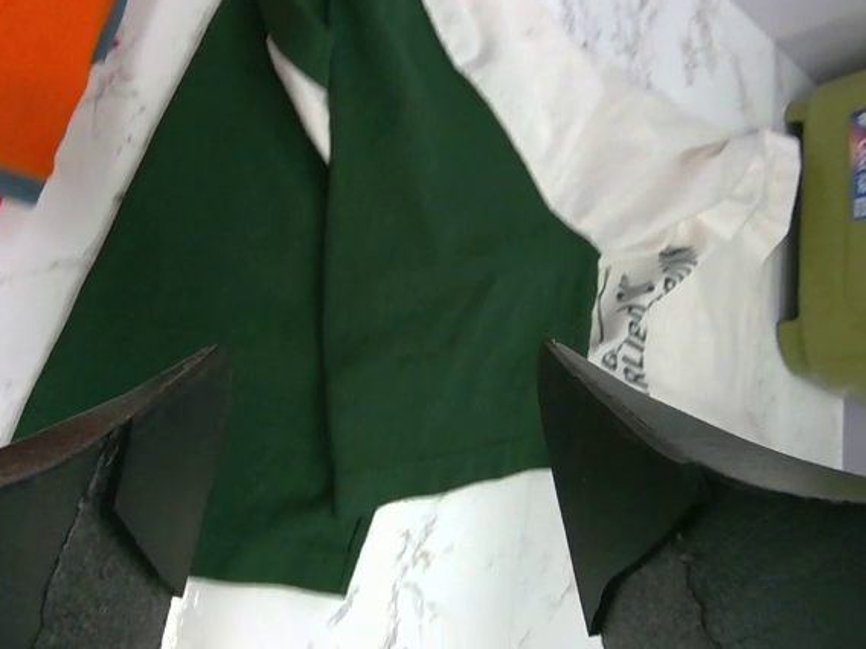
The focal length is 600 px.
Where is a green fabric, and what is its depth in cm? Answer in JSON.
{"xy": [383, 291], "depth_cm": 33.6}
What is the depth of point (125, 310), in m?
0.274
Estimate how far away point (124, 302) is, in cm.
27.4
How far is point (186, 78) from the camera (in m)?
0.298
